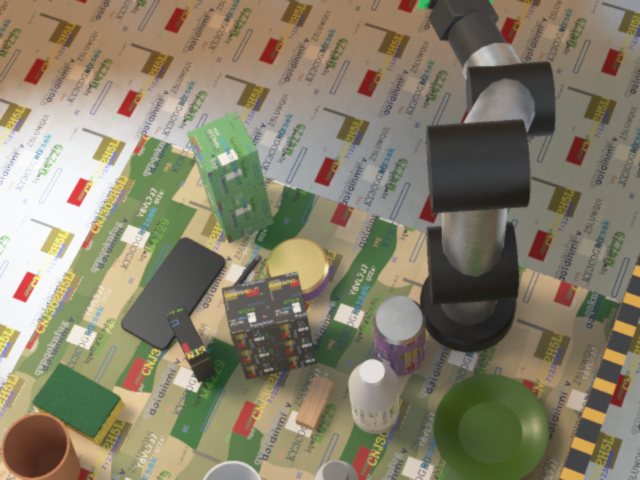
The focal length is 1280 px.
> So how long's the phone? Tell me briefly.
Roughly 16cm at its longest.
